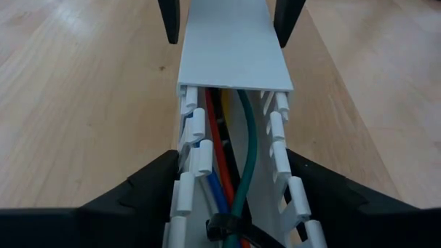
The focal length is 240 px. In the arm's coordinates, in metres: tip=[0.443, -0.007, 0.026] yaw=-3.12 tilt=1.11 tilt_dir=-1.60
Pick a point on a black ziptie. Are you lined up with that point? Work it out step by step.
Black ziptie: at (226, 227)
Where the gripper would land if lowered straight down: (231, 160)
Offset right in the image ≈ -0.004 m
Offset up in the image ≈ -0.030 m
Image right, in the arm's axes = (cos(yaw), sin(yaw)) = (cos(-3.12), sin(-3.12)) = (-1.000, -0.022)
Image up, in the arm's axes = (-sin(yaw), cos(yaw)) = (0.022, -1.000)
Move = offset right × image right + offset up × image up = -0.004 × (-1.000, -0.022) + (-0.030) × (0.022, -1.000) = (0.003, 0.030) m
Target = tip + move = (0.443, -0.007) + (0.003, 0.030) = (0.446, 0.023) m
Length of the move = √(0.003² + 0.030²) = 0.030 m
Lined up (within 0.02 m)? 0.030 ≥ 0.02, so no
